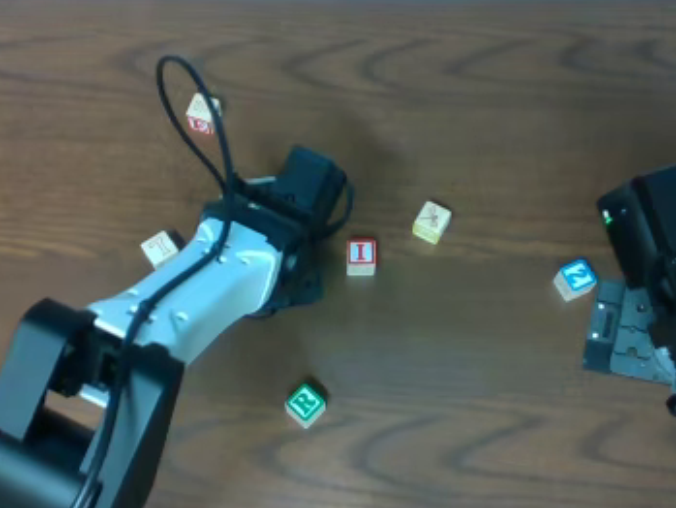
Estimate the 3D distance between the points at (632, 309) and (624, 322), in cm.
1.1
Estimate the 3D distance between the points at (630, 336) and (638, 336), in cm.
0.5
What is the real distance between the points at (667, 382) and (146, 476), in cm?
34.9
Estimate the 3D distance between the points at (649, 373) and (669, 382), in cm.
1.4
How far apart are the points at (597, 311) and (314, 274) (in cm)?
30.1
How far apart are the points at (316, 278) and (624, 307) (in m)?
0.33
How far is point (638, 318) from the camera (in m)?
0.61
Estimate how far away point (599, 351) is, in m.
0.64
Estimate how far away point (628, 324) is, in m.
0.61
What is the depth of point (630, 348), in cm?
61.1
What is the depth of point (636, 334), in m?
0.61
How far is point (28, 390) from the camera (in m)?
0.48
